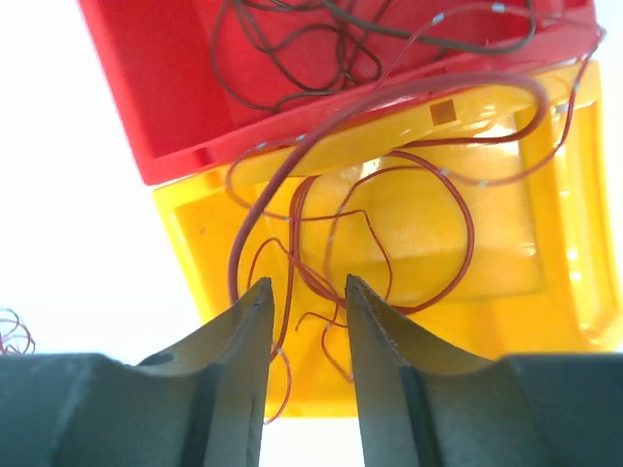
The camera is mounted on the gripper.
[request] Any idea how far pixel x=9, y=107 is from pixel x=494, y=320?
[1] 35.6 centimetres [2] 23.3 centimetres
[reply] [1] 35.6 centimetres
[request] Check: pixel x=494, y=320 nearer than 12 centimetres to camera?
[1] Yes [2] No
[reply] [2] No
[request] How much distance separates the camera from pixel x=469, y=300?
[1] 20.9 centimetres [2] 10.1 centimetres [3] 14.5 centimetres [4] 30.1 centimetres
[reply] [1] 20.9 centimetres
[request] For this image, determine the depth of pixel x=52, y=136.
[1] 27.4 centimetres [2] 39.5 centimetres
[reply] [1] 27.4 centimetres
